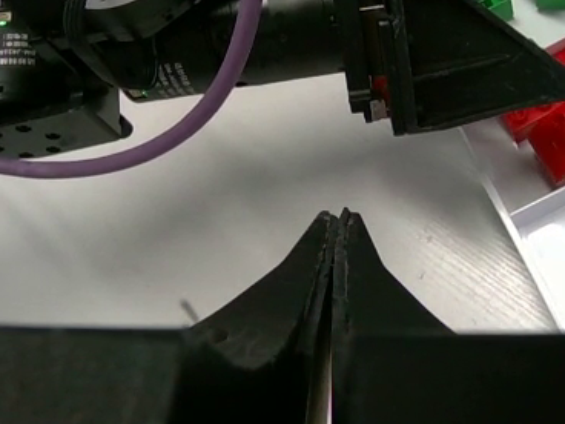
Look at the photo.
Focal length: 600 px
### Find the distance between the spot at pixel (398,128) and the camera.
about 24.9cm

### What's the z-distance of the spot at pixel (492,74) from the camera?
about 24.7cm

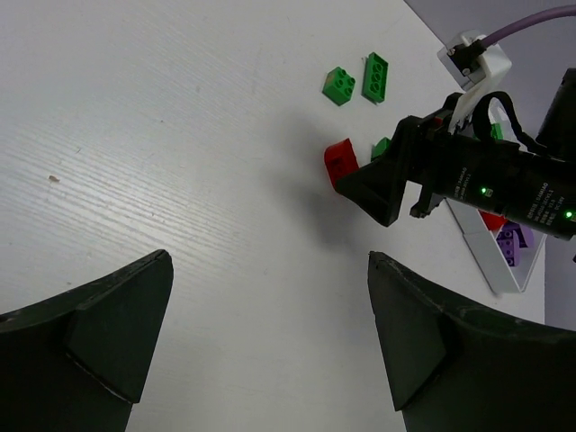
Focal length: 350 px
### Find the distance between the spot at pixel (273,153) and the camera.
about 38.0cm

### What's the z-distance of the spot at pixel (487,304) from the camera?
about 58.2cm

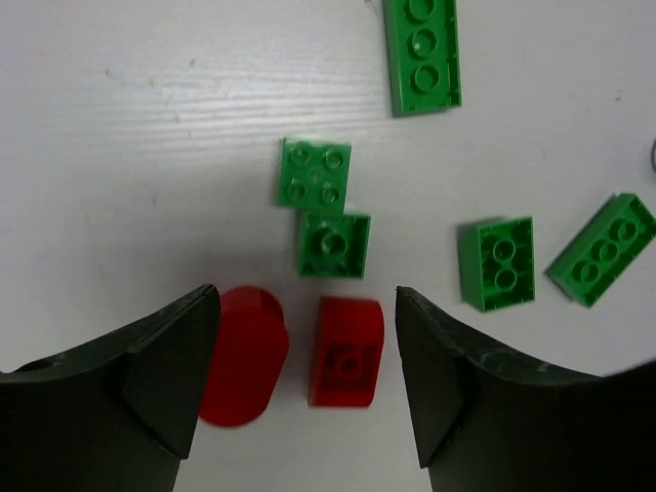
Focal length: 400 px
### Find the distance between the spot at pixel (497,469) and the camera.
about 6.7cm

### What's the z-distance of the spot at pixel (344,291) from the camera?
about 22.0cm

